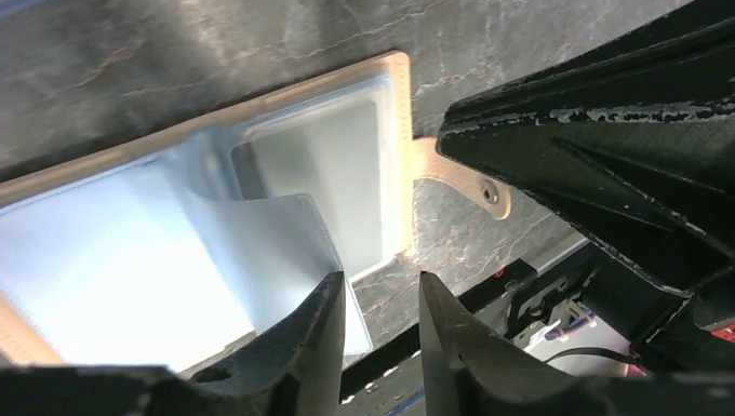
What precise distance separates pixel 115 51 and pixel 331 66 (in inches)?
2.58

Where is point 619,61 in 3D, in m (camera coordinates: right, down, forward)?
(0.055, -0.032, 0.101)

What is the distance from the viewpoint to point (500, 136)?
0.122 m

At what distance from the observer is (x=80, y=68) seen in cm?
12.4

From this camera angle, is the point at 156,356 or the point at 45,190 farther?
the point at 156,356

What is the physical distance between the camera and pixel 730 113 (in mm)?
79

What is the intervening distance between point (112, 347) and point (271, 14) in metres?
0.132

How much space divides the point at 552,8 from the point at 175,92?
0.163m

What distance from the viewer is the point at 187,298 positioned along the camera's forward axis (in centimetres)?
18.0

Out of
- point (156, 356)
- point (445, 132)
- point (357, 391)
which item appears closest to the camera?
point (445, 132)

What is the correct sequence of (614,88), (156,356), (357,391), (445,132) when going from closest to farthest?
(614,88)
(445,132)
(156,356)
(357,391)

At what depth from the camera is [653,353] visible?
0.328m

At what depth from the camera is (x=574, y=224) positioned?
0.422 ft

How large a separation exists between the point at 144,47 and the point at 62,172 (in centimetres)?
4.2

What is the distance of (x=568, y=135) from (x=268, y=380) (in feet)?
0.290

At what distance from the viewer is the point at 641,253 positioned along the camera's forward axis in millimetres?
121

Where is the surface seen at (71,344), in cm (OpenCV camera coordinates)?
(-10.4, 4.8, 16.7)

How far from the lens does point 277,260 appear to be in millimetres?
164

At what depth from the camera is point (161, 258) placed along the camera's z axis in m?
0.164

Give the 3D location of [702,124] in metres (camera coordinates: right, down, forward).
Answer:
(0.069, -0.017, 0.094)

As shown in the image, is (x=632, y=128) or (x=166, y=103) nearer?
(x=632, y=128)

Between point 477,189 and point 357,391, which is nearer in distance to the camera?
point 477,189

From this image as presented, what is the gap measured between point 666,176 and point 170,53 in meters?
0.134
